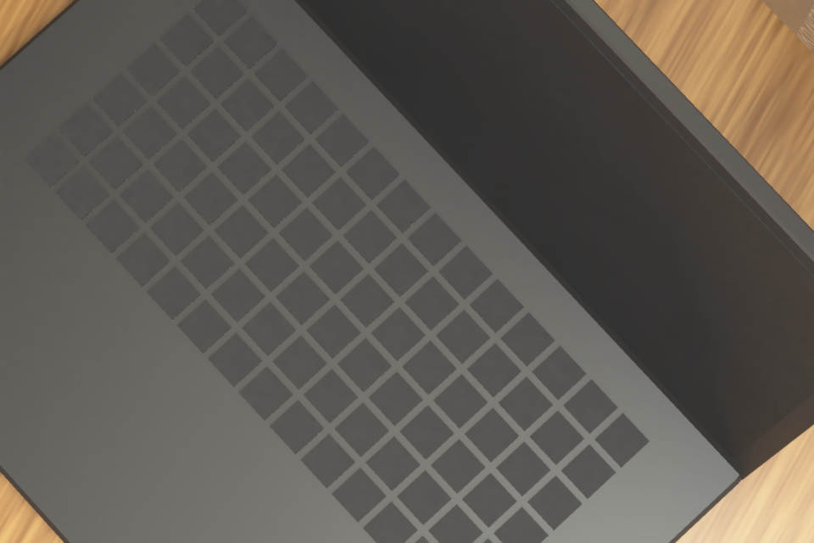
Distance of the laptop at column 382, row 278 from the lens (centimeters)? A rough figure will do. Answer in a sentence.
The distance between the camera and the laptop at column 382, row 278 comes out to 117 cm.
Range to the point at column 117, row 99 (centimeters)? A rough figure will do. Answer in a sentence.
From where the picture was taken, the point at column 117, row 99 is about 118 cm away.
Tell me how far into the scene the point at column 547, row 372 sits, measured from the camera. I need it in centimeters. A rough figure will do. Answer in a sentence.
Looking through the camera, the point at column 547, row 372 is about 116 cm away.
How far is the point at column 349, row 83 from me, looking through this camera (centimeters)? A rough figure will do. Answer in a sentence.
Along the camera's viewing axis, the point at column 349, row 83 is 118 cm out.
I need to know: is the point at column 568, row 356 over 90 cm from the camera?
yes
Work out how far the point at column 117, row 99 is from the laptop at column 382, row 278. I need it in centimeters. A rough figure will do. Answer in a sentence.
The real-world distance between the point at column 117, row 99 and the laptop at column 382, row 278 is approximately 13 cm.
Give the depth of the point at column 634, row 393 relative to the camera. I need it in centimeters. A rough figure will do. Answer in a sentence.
The point at column 634, row 393 sits 116 cm from the camera.
